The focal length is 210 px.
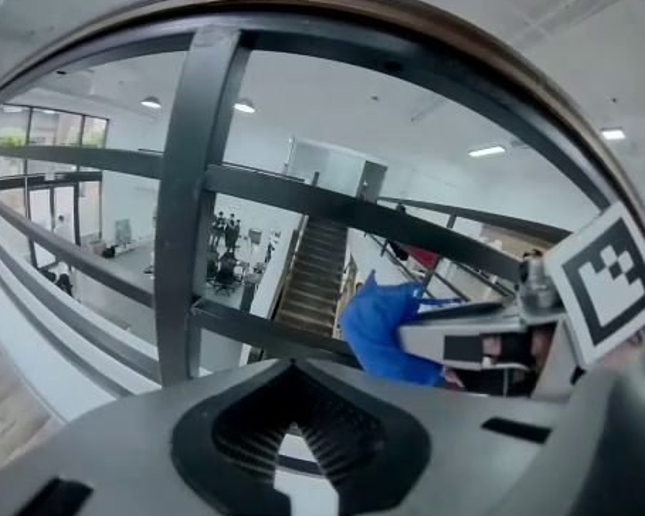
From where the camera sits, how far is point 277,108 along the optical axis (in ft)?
17.542

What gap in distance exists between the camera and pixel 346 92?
202.35 inches

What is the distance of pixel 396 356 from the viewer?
182 mm

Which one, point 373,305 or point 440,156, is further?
point 440,156

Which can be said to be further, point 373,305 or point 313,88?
point 313,88

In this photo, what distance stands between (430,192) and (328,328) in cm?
505.1

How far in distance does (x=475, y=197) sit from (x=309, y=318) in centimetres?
627.5

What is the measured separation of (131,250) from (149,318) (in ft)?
14.061

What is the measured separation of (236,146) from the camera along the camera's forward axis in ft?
19.644

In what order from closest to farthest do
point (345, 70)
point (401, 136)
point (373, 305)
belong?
point (373, 305) → point (345, 70) → point (401, 136)

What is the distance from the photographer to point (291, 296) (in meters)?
4.707

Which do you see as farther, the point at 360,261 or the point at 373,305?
the point at 360,261

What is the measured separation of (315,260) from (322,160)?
4.339 m

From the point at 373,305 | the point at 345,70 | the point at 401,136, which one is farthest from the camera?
the point at 401,136

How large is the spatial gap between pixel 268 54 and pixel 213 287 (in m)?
6.538

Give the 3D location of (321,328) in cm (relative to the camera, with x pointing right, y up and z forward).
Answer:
(-1.0, -148.8, 444.7)

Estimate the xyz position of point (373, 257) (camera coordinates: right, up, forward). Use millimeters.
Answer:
(863, 11, 3623)

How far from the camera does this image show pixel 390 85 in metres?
4.163

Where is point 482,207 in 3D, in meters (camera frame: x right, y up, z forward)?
(5.147, 1.556, 6.087)

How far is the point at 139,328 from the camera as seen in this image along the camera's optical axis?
11.911 feet

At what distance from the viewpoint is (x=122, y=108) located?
3980 mm

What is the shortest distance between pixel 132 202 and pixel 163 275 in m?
9.380

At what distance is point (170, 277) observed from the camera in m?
0.247
